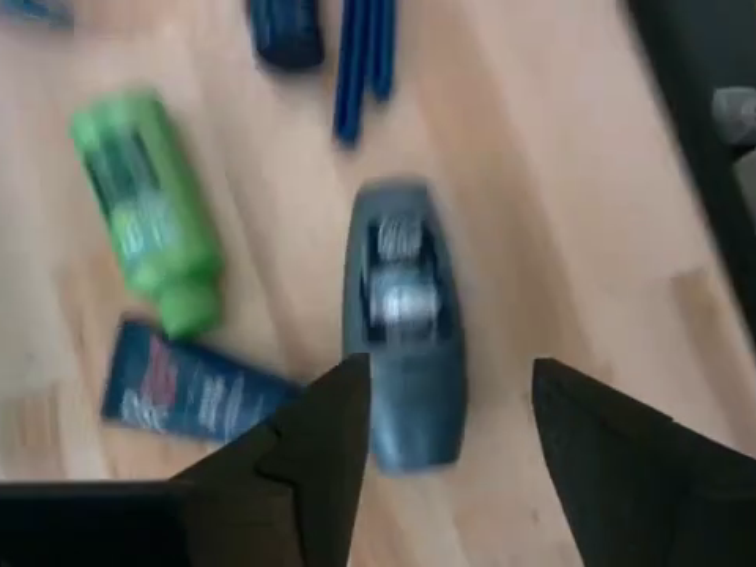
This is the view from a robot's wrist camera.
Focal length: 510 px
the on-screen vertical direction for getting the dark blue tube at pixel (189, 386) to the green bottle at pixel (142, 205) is up
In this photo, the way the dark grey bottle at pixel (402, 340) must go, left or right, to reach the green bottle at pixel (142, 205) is left.
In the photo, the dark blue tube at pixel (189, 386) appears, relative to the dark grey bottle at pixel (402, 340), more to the left.
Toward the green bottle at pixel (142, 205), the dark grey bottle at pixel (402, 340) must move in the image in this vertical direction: up.
